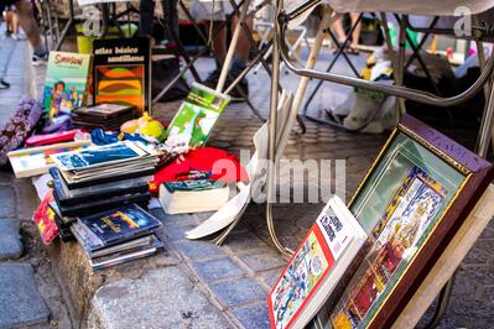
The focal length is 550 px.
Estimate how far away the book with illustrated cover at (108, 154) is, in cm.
203.7
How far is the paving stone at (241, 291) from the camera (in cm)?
170.5
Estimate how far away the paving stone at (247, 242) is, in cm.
209.0
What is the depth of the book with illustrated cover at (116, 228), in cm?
189.2
